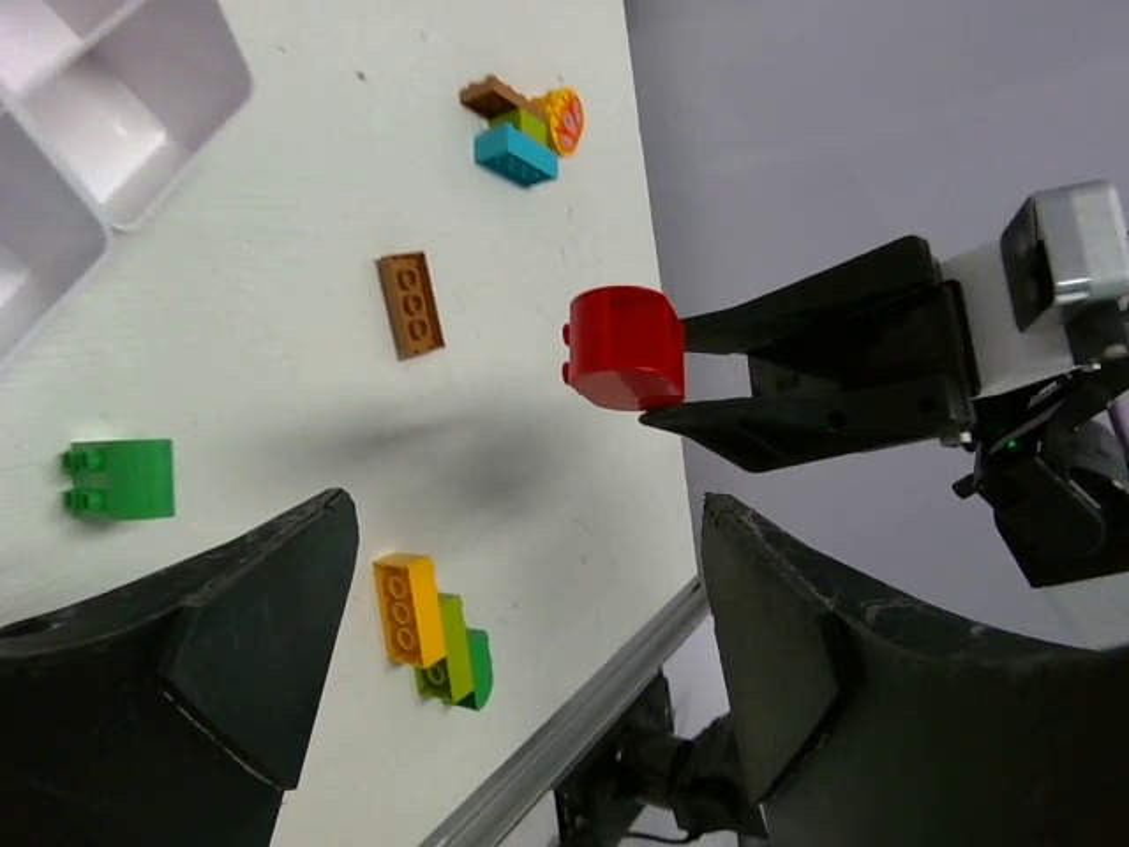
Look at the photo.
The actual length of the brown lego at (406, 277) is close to 63 millimeters.
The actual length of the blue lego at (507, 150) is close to 68 millimeters.
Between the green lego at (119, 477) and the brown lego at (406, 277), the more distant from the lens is the brown lego.
